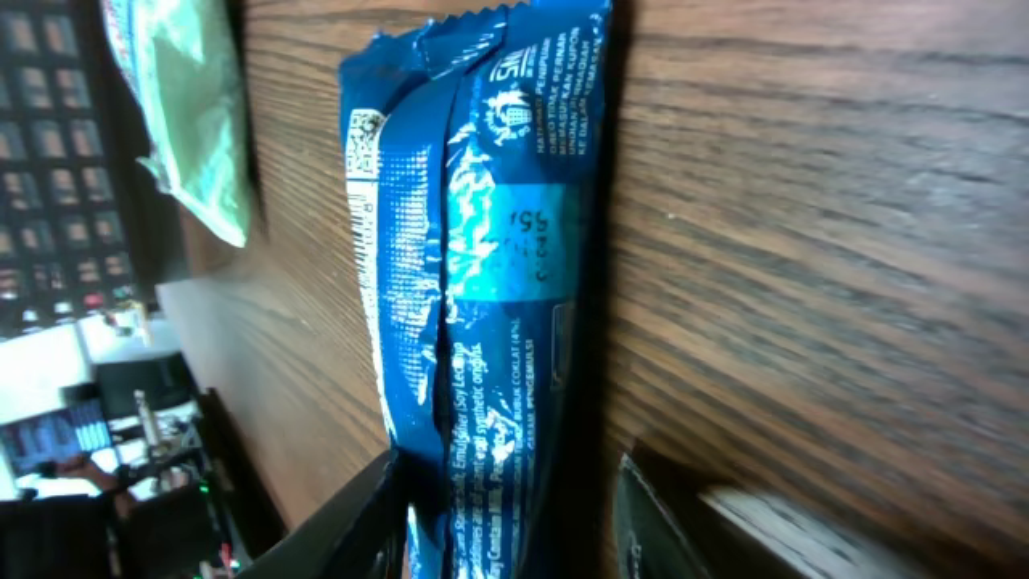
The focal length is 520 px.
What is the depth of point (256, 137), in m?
0.231
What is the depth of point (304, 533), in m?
0.064
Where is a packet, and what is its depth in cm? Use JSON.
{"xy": [473, 105], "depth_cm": 7.4}
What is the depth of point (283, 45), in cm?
18.4
